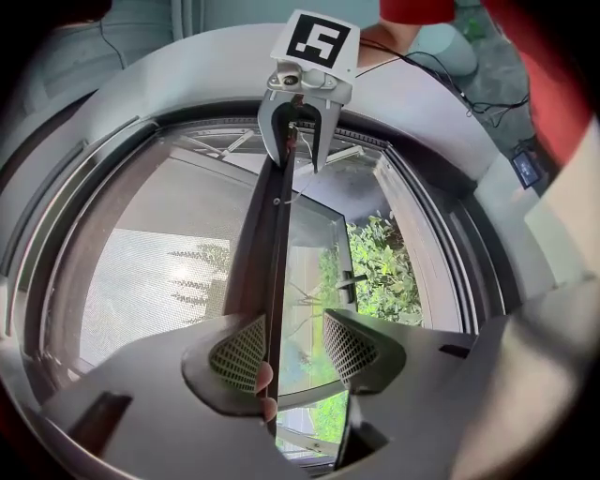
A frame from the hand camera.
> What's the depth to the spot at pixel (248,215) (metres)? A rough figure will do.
0.13 m.
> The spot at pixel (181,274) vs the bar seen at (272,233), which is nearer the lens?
The bar seen at (272,233).
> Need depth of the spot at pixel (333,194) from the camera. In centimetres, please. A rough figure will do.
65 cm.
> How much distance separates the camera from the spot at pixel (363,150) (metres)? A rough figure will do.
0.39 m.
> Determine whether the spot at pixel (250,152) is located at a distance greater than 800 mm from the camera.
Nope.
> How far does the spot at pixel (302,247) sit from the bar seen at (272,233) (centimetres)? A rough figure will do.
38 cm.
